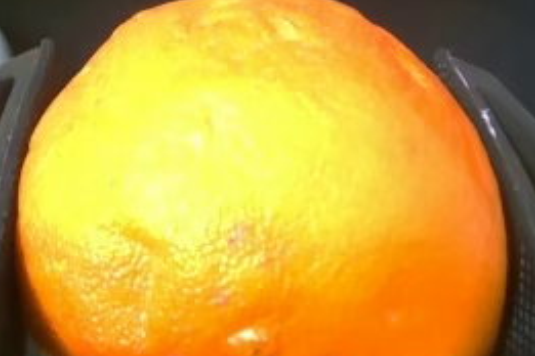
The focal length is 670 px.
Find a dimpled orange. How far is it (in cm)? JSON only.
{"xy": [261, 224], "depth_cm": 7.7}
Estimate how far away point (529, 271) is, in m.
0.088
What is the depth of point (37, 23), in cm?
24.6
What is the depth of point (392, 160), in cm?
8.3
